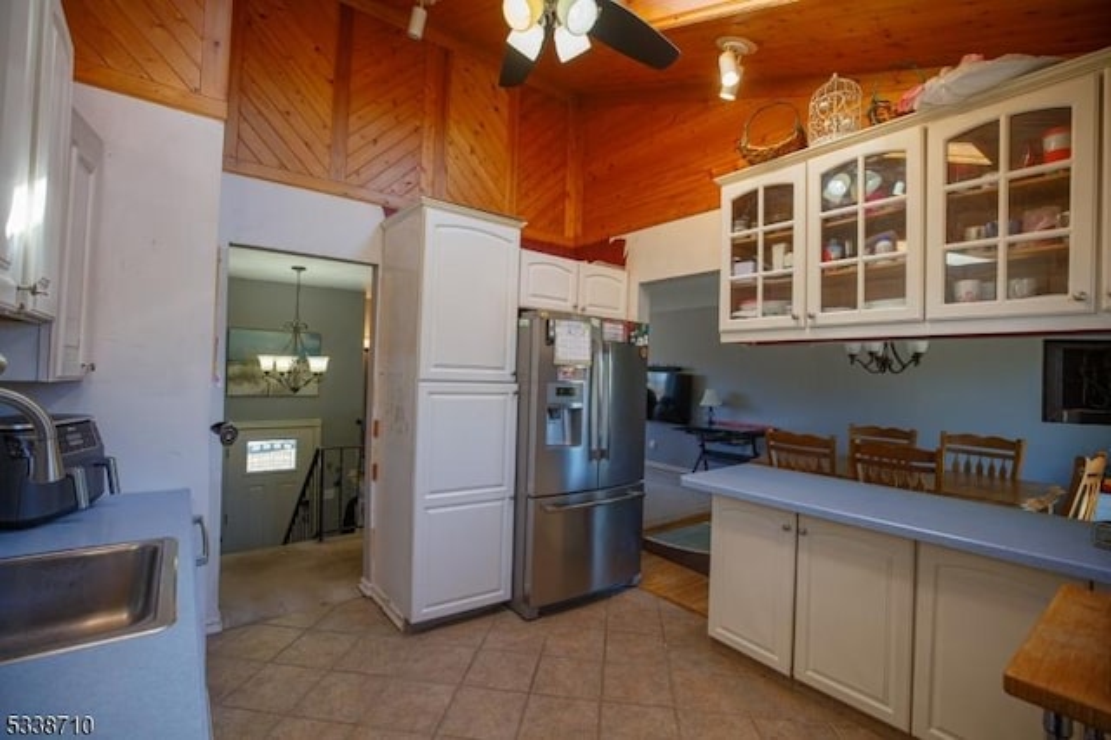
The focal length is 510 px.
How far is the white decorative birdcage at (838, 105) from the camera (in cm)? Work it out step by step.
Edges: (835, 72), (834, 140)
True span ≈ 31.0 cm
Span in pixels = √((835 - 834)² + (140 - 72)²) = 68 px
Distance = focal length · true span / span in pixels = 510 · 31.0 / 68 = 232.5 cm
